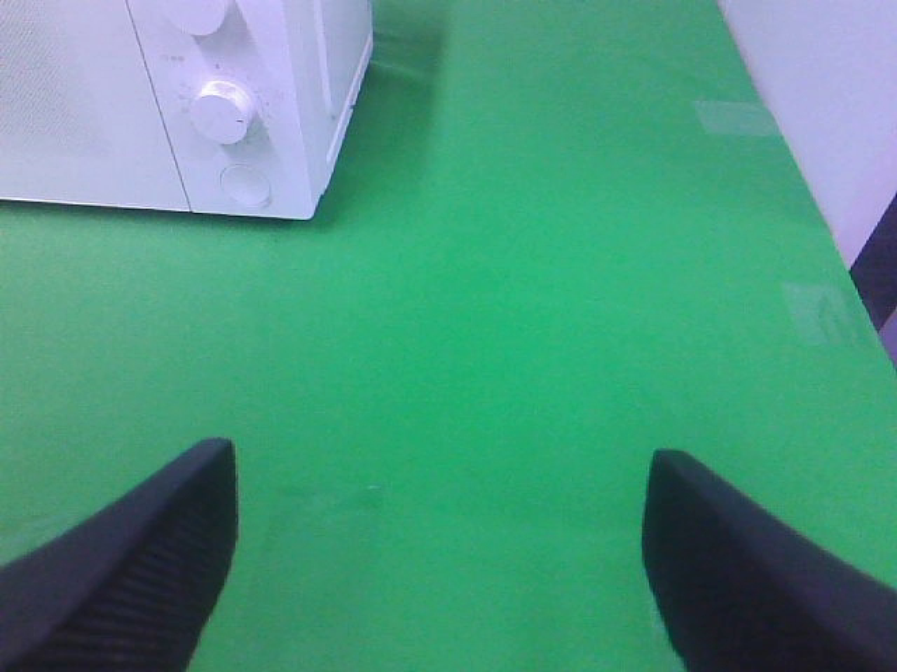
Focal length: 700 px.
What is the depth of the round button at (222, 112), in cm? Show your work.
Real span ≈ 3.8 cm
Endpoints: (207, 136), (240, 87)
Span in pixels = √((240 - 207)² + (136 - 87)²) = 59 px
Depth = focal length × real span / span in pixels = 700 × 3.8 / 59 = 45.1 cm
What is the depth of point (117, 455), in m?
0.399
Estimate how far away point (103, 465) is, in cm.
39.5
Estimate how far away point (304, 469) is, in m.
0.394
